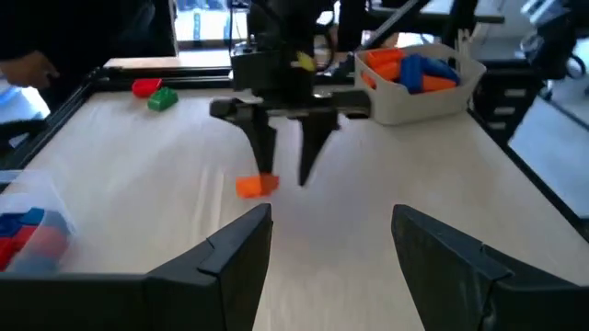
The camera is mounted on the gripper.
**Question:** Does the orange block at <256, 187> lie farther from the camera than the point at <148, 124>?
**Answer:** no

